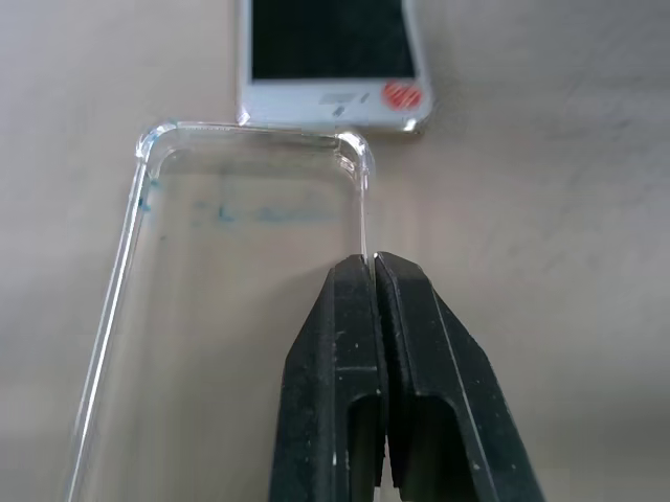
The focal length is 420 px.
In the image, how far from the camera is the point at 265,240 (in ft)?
0.348

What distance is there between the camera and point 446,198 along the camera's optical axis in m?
0.113

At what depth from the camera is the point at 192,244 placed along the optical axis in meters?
0.104

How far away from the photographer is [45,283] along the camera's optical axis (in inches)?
3.86

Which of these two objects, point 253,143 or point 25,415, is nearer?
point 25,415

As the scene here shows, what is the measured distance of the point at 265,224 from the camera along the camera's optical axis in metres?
0.108

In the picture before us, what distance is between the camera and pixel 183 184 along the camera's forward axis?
11.2 centimetres

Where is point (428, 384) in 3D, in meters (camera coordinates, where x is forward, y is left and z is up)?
(0.058, -0.013, -0.019)

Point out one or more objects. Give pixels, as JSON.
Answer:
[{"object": "clear plastic phone case", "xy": [242, 263]}]

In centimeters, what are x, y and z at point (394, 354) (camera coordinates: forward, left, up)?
(6.4, -0.9, -1.6)

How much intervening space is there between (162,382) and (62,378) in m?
0.022

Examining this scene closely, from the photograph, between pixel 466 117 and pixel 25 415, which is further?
pixel 466 117

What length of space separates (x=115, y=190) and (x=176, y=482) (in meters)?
0.073

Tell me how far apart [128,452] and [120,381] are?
0.049 ft

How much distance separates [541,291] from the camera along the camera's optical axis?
103 millimetres

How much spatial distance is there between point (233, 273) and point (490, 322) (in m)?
0.063

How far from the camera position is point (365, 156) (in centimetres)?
11.7
